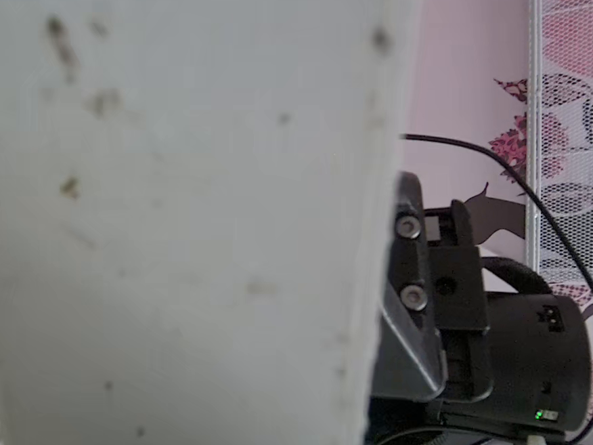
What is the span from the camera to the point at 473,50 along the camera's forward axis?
26.83 inches

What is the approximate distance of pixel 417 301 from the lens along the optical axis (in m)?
0.15

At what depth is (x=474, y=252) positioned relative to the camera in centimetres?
18.2

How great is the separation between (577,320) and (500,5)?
1.726 ft

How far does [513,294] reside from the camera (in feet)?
0.83

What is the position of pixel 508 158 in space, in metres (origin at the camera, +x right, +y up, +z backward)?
(0.266, 0.077, -0.710)

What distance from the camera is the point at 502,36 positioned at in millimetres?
672

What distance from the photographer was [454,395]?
171 millimetres

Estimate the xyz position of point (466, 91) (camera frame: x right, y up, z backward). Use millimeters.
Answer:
(211, 162, -696)

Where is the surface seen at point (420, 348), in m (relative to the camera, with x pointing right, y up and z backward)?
(0.033, -0.034, -0.143)

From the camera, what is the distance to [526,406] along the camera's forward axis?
0.23 m

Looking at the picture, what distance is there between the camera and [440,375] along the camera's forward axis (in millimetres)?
153

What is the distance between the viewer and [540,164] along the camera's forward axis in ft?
2.30
